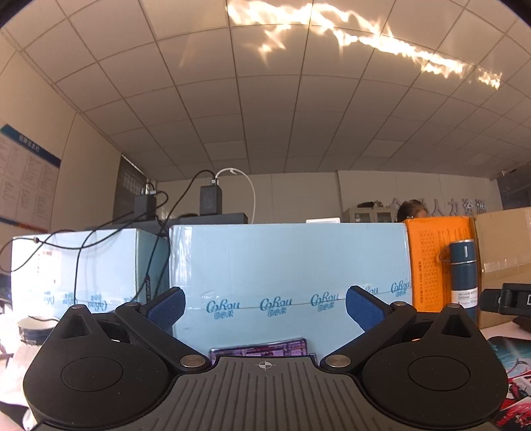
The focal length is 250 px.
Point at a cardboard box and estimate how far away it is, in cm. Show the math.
Pixel: (253, 283)
Edge pixels: (289, 224), (291, 339)
Apparent span = √((291 - 289)² + (339 - 224)²) = 115 px
Physical span ≈ 20.3 cm
Depth = focal length × physical span / apparent span = 250 × 20.3 / 115 = 44.1 cm
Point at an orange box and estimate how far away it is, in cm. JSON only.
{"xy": [430, 235], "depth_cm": 48.2}
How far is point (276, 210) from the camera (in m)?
4.36
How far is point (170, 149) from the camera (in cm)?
334.6
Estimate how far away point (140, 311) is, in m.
0.09
